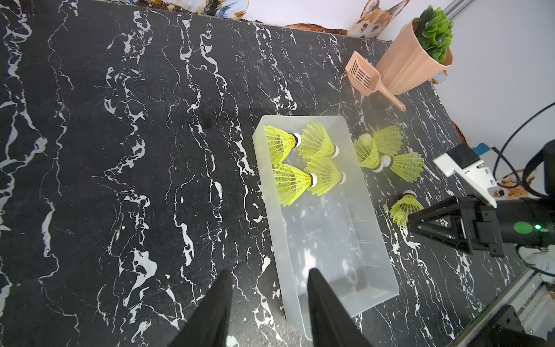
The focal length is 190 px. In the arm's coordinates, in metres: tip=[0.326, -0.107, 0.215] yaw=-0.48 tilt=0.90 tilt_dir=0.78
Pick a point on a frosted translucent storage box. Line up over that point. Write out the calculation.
Frosted translucent storage box: pixel (326, 234)
Going straight down, the gripper lands at: (219, 260)
Offset right in the picture ≈ 0.181 m
Offset up in the picture ≈ 0.036 m
Picture right, in the arm's axes = (cos(yaw), sin(yaw)) = (cos(-0.48), sin(-0.48)) = (0.887, -0.462)
Picture up, in the arm's axes = (-sin(yaw), cos(yaw)) = (0.462, 0.887)
Move = offset right × picture right + offset up × picture up = 0.181 × (0.887, -0.462) + 0.036 × (0.462, 0.887) = (0.177, -0.052) m
Target = tip + move = (0.326, -0.107) + (0.177, -0.052) = (0.503, -0.159) m
Length of the move = √(0.177² + (-0.052)²) = 0.184 m
Lined up already (within 0.02 m)? 0.184 ≥ 0.02, so no
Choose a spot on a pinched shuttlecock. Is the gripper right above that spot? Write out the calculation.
Pinched shuttlecock: pixel (284, 141)
Going straight down, the gripper lands at: (219, 260)
Offset right in the picture ≈ 0.076 m
Offset up in the picture ≈ 0.159 m
Picture right, in the arm's axes = (cos(yaw), sin(yaw)) = (cos(-0.48), sin(-0.48)) = (0.887, -0.462)
Picture up, in the arm's axes = (-sin(yaw), cos(yaw)) = (0.462, 0.887)
Move = offset right × picture right + offset up × picture up = 0.076 × (0.887, -0.462) + 0.159 × (0.462, 0.887) = (0.141, 0.106) m
Target = tip + move = (0.326, -0.107) + (0.141, 0.106) = (0.467, -0.001) m
Length of the move = √(0.141² + 0.106²) = 0.176 m
Lined up (within 0.02 m)? 0.176 ≥ 0.02, so no
